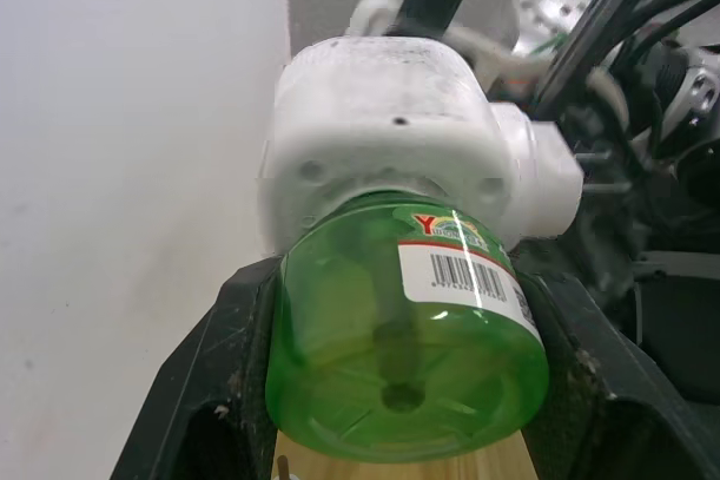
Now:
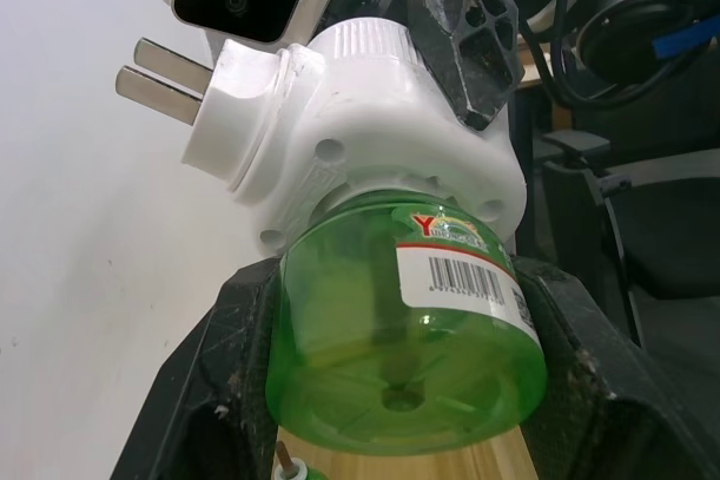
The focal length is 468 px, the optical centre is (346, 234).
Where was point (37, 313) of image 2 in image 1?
[93, 281]
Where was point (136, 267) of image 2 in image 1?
[183, 252]
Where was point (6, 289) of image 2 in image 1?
[74, 254]
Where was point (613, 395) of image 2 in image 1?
on the gripper
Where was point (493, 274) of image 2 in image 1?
on the gripper
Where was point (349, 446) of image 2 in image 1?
on the gripper
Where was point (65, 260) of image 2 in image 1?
[127, 235]
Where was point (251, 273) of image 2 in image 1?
on the gripper
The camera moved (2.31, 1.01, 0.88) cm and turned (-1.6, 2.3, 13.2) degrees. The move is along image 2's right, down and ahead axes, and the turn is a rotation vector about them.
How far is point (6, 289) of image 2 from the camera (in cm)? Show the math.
Match in image 1: (74, 254)
Lens distortion: small
Corrected for the turn = (74, 254) rotated by (1.6, -2.3, -13.2) degrees = (60, 306)
Disparity in x = 60 - 6 = 54 px
Pixels from centre = 60 - 346 = -286 px
Depth = (focal length · move right - pixels from centre · move ahead) / disparity = (468 · 2.31 - (-286) · 0.88) / 54 = (1081.08 - (-251.68)) / 54 = 1332.76 / 54 = 24.7 cm
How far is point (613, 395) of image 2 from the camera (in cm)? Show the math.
Match in image 1: it moves with the camera, so can't triangulate
Depth by eye ≈ 5.6 cm
